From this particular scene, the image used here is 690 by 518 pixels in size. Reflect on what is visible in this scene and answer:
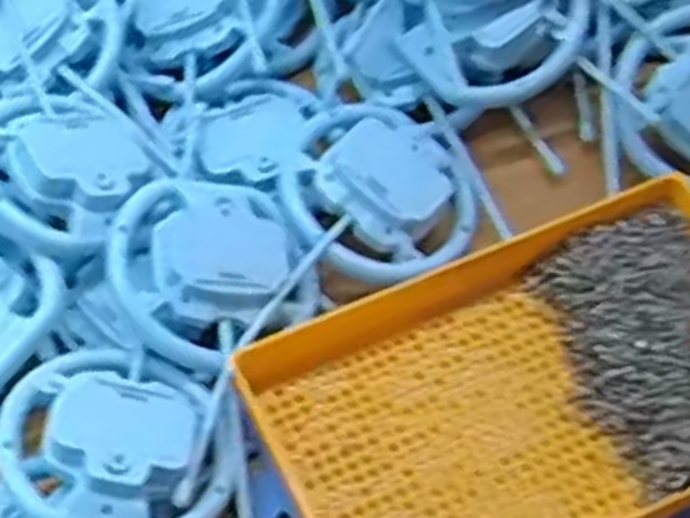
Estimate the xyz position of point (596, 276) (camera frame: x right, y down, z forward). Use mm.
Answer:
(123, 9, 540)

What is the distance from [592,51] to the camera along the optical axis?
62.9 cm

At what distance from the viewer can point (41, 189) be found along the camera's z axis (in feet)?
1.72

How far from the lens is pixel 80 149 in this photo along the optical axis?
533 mm

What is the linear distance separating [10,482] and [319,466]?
138 mm

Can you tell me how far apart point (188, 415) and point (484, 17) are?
0.872 ft

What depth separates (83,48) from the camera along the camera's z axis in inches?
24.19

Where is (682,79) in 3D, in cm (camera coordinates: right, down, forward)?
(17.9, -9.5, 60.2)

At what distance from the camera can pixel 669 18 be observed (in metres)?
0.63

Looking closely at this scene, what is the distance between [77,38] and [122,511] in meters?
0.28

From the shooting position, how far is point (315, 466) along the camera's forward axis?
0.49 m

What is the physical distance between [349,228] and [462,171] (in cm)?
7.9

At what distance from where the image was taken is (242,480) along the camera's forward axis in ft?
1.62

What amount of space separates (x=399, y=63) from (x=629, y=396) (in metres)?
0.23

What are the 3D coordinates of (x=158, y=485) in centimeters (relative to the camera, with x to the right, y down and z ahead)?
(-8.1, 9.9, 46.5)

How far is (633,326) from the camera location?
518 millimetres

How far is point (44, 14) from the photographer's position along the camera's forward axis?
0.59 metres

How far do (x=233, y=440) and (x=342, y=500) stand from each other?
5.8cm
